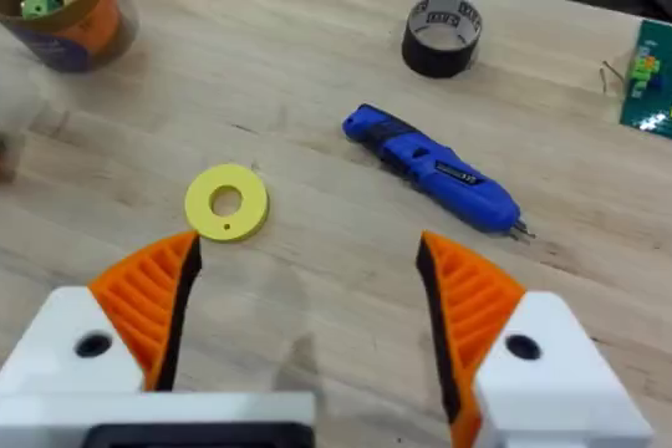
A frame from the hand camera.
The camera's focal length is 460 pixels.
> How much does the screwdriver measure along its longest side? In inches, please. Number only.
9.1
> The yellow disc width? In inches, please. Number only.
3.5
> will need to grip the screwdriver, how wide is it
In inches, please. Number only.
1.9
